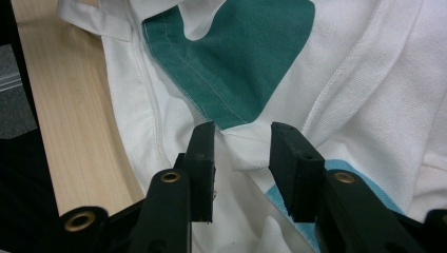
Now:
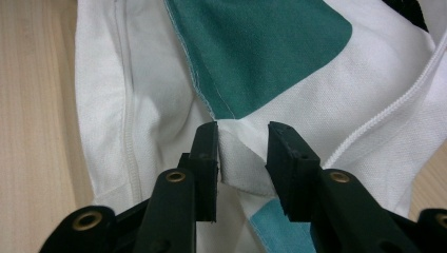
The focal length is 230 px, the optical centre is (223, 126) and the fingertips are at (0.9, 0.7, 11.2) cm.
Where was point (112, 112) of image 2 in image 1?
[145, 130]
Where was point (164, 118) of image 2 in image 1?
[188, 125]
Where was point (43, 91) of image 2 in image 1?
[95, 127]
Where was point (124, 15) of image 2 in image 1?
[140, 52]
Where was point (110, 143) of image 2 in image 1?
[148, 154]
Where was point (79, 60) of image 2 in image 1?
[114, 97]
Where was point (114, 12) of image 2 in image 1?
[132, 51]
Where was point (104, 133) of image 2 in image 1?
[143, 148]
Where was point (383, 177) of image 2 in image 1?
[393, 128]
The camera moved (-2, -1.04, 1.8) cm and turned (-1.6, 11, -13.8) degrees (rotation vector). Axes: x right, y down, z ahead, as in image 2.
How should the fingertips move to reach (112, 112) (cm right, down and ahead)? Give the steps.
Same point in image 1: (145, 130)
Lens distortion: small
With the camera's turn undone = (145, 130) rotated by (1.6, -11, 13.8) degrees = (94, 98)
Shift in x = 94 - 112 = -18 px
Pixels from centre = 94 - 223 = -129 px
Depth = (focal length × move right - pixels from centre × move ahead) / shift = (230 × (-2) - (-129) × 1.8) / (-18) = (-460 - (-232.2)) / (-18) = -227.8 / (-18) = 12.7 cm
Right of the camera = (x - centre x) × depth / focal length = (112 - 223) × 12.7 / 230 = -6.1 cm
Down from the camera = (y - centre y) × depth / focal length = (112 - 126) × 12.7 / 230 = -0.8 cm
From the fingertips = (right, down, depth) - fingertips = (-6.1, -0.8, 12.7) - (0.9, 0.7, 11.2) = (-7.0, -1.5, 1.5) cm
Is that point where the fingertips would close? no
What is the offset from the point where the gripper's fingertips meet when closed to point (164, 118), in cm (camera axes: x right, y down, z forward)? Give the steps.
Same point in image 1: (188, 125)
Lens distortion: small
With the camera's turn undone = (188, 125) rotated by (1.6, -11, 13.8) degrees = (143, 104)
Shift in x = 143 - 164 = -21 px
Pixels from centre = 143 - 223 = -80 px
Depth = (focal length × move right - pixels from centre × move ahead) / shift = (230 × (-2) - (-80) × 1.8) / (-21) = (-460 - (-144)) / (-21) = -316 / (-21) = 15.0 cm
Right of the camera = (x - centre x) × depth / focal length = (164 - 223) × 15.0 / 230 = -3.8 cm
Down from the camera = (y - centre y) × depth / focal length = (118 - 126) × 15.0 / 230 = -0.5 cm
From the fingertips = (right, down, depth) - fingertips = (-3.8, -0.5, 15.0) - (0.9, 0.7, 11.2) = (-4.7, -1.2, 3.8) cm
Is that point where the fingertips would close? no
